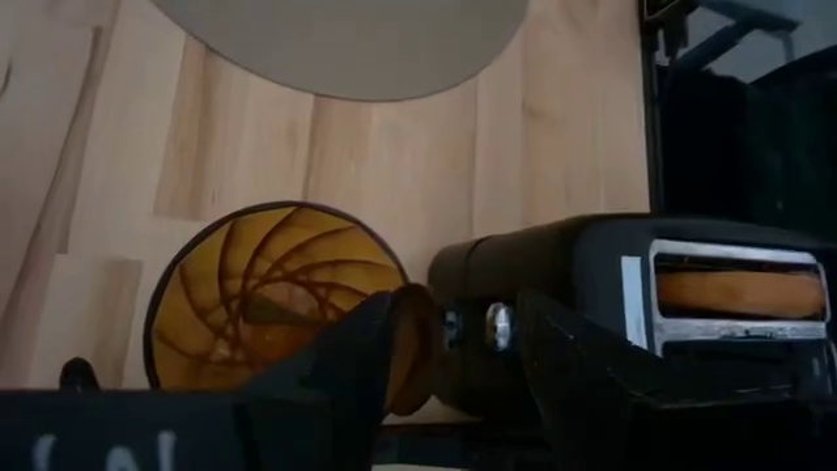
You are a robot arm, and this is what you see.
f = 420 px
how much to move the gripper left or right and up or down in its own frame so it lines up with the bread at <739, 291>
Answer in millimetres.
right by 159 and down by 46
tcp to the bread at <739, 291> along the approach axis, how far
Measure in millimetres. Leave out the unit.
104
